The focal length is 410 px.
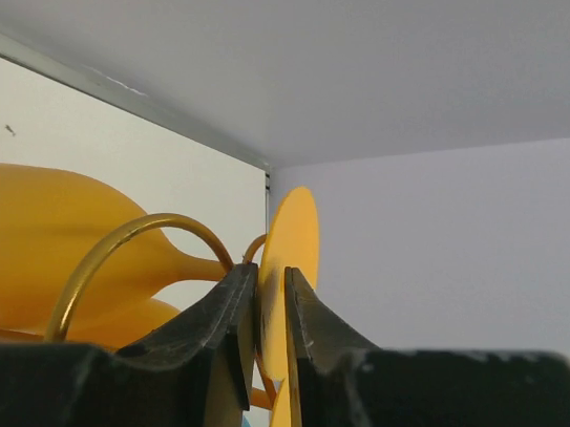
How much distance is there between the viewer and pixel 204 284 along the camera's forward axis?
0.69 m

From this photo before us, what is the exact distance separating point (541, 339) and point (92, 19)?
876 mm

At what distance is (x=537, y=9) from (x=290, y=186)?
65.2cm

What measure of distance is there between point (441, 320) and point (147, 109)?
2.223 ft

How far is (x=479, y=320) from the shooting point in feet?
2.64

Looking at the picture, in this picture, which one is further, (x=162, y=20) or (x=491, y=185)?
(x=491, y=185)

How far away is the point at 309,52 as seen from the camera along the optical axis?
475 millimetres

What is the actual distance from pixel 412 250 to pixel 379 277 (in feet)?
0.30

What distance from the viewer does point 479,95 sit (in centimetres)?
58.8

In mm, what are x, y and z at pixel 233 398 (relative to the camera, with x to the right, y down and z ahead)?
(-12, 42, 92)

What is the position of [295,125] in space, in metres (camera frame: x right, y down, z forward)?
(0.018, -0.152, 0.716)

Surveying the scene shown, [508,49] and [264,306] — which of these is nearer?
[264,306]

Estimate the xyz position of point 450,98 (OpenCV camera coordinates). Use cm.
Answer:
(23.9, -16.7, 59.6)

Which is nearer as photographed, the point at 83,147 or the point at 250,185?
the point at 83,147

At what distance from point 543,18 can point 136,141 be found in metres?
0.49

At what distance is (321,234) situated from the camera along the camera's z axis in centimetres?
94.6

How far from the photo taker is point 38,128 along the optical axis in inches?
17.28

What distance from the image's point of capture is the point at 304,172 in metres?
0.98

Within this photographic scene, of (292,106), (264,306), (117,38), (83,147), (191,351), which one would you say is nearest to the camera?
(191,351)

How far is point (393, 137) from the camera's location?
2.555 feet

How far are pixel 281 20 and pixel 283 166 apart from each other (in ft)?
1.93

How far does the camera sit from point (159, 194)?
0.60 metres

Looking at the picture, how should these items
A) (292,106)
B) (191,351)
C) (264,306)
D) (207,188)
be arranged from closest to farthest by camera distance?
(191,351) → (264,306) → (292,106) → (207,188)
